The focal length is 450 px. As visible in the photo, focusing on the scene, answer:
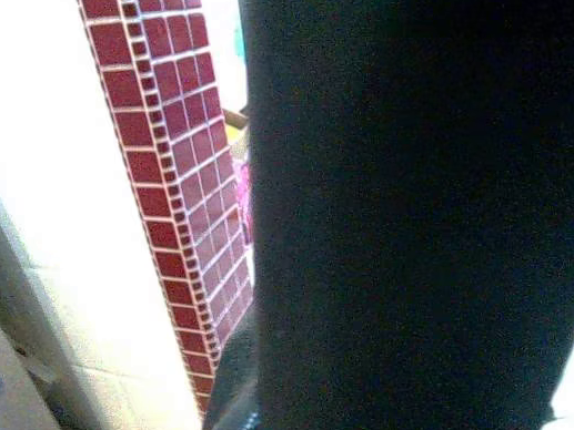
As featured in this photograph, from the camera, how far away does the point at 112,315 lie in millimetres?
774

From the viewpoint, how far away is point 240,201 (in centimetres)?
73.5

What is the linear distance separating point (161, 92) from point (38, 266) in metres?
0.441

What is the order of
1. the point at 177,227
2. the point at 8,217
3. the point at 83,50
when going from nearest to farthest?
the point at 83,50, the point at 177,227, the point at 8,217

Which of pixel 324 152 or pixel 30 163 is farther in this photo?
pixel 30 163

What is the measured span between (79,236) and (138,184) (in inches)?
7.19

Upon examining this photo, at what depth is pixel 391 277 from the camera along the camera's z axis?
0.063 m

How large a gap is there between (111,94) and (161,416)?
2.078 ft

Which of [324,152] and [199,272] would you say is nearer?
[324,152]

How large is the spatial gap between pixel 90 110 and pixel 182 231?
0.185 m

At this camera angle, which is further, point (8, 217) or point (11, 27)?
point (8, 217)

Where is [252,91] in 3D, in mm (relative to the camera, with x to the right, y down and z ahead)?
(-5, -17, 62)

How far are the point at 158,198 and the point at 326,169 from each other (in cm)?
55.6

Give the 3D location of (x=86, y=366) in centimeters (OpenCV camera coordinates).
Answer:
(-39.0, 29.5, 88.8)

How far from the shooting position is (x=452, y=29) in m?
0.056

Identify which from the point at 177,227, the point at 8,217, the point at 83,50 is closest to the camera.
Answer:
the point at 83,50

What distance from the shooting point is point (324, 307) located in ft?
0.219

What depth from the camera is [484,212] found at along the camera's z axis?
59 millimetres

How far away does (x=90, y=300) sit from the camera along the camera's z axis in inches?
30.67

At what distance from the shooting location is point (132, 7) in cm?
48.7

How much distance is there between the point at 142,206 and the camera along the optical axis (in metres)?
0.606

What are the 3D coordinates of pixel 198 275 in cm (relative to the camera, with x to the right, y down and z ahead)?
(-12.4, 8.5, 63.6)

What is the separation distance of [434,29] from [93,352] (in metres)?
0.931
